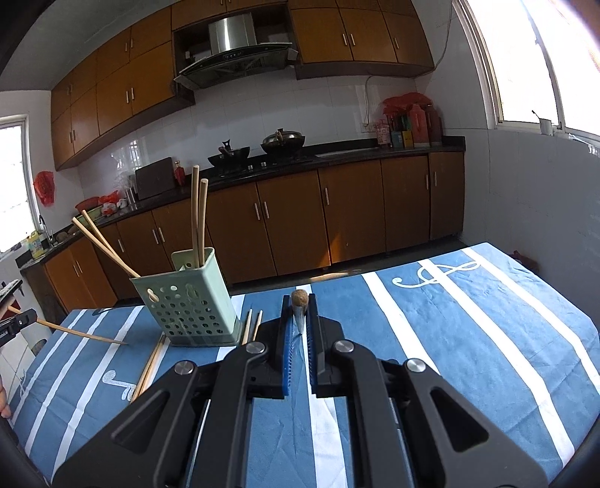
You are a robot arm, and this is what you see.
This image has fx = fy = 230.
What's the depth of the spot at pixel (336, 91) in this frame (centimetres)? 163.4
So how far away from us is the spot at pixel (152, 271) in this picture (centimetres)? 149.7
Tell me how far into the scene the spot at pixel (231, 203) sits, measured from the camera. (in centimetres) 137.0
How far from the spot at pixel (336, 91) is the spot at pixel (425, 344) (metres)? 1.978
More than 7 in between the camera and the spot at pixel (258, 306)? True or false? true
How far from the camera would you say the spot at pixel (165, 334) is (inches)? 13.7
